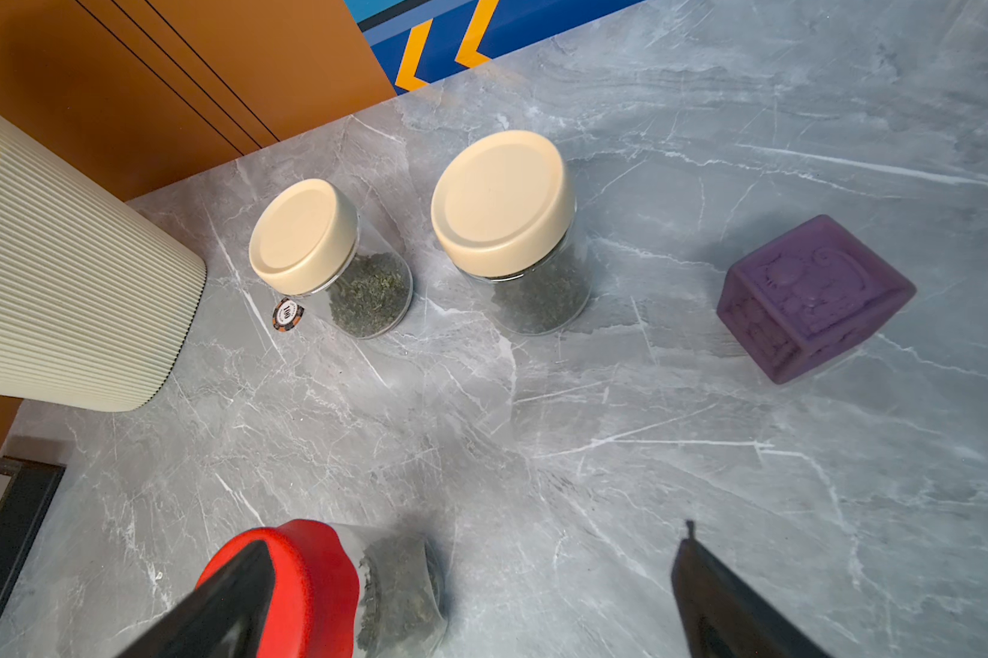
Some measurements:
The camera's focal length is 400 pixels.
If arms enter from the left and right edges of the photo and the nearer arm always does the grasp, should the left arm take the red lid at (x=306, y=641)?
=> yes
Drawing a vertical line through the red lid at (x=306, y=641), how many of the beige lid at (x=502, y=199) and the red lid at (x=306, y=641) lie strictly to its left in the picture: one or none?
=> none
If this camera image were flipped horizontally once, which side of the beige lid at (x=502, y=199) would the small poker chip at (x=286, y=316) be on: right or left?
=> right
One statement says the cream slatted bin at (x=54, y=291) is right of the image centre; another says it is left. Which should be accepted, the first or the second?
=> the second
